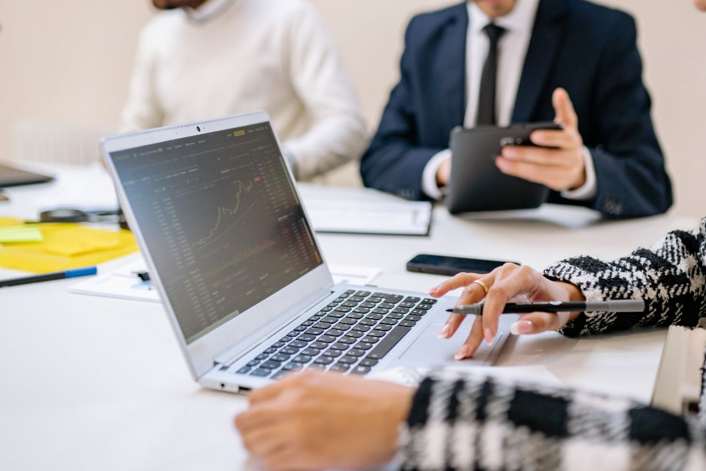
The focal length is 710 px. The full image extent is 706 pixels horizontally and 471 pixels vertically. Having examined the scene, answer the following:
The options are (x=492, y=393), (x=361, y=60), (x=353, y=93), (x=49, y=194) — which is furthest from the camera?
(x=361, y=60)

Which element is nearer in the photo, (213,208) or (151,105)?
(213,208)

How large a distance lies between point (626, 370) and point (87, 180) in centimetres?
139

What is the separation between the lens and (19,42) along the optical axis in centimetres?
324

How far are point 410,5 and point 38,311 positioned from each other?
2039 millimetres

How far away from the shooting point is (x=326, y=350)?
70 centimetres

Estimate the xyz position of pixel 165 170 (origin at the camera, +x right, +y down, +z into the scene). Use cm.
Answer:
(-18, -6, 71)

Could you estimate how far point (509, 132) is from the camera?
50.0 inches

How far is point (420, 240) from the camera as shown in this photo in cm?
123

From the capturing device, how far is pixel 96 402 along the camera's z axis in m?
0.66

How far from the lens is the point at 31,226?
1313mm

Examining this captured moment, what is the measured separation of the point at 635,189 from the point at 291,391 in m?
1.09

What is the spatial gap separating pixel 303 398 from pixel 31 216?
110 centimetres

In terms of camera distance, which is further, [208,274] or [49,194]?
[49,194]

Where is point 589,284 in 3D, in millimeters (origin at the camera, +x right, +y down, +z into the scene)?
(264, 55, 783)

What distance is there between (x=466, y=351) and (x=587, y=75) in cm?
122

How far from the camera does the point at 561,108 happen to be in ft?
4.16

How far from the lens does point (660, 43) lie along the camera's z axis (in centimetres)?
231

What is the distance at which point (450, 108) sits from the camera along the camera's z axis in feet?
6.03

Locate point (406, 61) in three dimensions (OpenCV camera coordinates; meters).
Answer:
(0.15, -0.48, 1.94)

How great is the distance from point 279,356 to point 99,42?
2.81 metres

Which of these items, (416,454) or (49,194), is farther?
(49,194)

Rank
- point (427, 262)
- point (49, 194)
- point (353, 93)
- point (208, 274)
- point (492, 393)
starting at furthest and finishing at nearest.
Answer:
point (353, 93) → point (49, 194) → point (427, 262) → point (208, 274) → point (492, 393)
